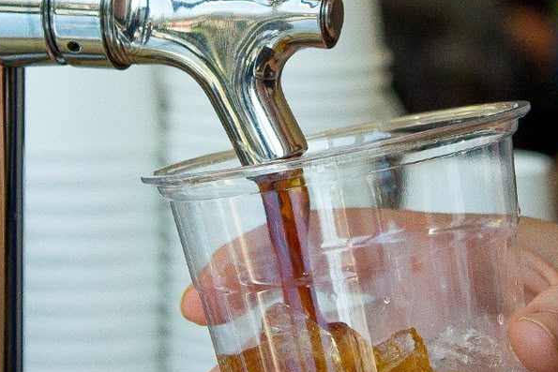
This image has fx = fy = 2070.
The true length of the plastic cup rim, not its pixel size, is 10.2 centimeters.
